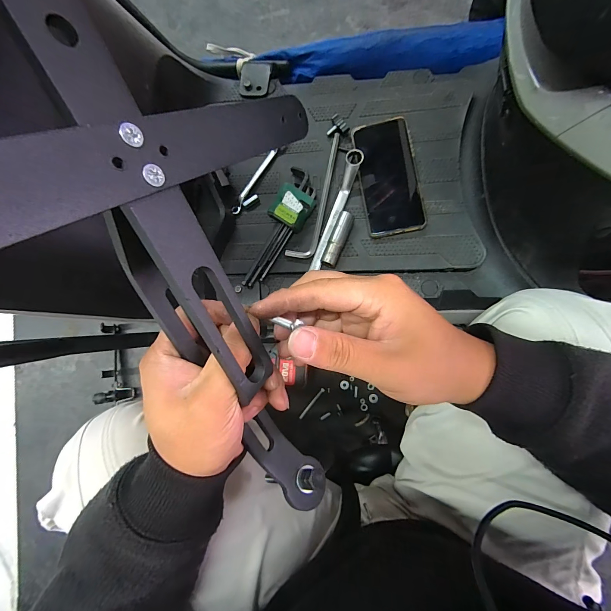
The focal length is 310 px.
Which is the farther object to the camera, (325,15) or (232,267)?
(325,15)

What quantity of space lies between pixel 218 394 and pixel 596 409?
23.9 cm

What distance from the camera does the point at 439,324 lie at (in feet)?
0.633

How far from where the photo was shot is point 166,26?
916mm

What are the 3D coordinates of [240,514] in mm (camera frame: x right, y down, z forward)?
(-67, 217, 317)

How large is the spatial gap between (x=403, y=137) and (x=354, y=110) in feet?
0.313

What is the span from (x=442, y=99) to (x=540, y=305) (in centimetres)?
33.6

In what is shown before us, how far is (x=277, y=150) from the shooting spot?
0.473 m

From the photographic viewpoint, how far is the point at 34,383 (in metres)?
0.807

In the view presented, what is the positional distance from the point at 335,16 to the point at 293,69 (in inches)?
22.11

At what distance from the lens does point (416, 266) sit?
0.424 metres

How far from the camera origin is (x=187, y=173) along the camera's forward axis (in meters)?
0.156

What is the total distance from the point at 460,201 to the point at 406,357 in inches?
13.18

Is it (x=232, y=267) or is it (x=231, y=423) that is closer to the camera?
(x=231, y=423)

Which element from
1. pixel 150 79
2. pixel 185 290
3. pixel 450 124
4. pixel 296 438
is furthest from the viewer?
pixel 296 438

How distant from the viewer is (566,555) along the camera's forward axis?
0.985ft

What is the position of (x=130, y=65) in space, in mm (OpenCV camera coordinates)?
(-209, -288, 366)

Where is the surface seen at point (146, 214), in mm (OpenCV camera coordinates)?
(-76, -43, 145)

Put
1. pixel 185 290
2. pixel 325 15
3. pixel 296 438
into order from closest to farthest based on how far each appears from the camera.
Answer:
pixel 185 290 < pixel 296 438 < pixel 325 15

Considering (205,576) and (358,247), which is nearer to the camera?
(205,576)

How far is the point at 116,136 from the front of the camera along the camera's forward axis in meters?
0.128

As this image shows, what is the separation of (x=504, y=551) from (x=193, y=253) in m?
0.419

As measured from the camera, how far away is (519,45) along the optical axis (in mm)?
241
